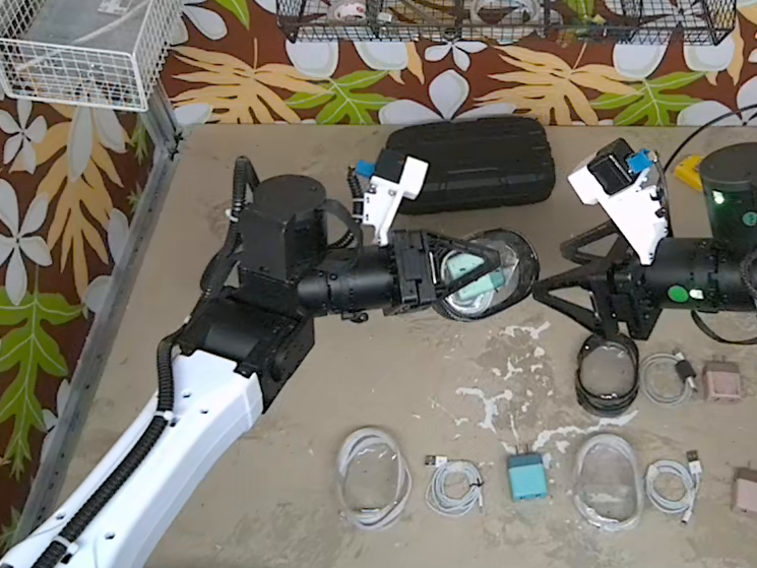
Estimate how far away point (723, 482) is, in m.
0.875
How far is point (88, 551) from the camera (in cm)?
42.5
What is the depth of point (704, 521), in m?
0.852
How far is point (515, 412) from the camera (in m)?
0.930
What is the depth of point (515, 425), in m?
0.922
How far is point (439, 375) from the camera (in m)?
0.964
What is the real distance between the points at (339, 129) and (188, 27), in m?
0.280
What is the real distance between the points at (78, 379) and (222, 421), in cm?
63.4
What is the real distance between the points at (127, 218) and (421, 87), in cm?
50.1
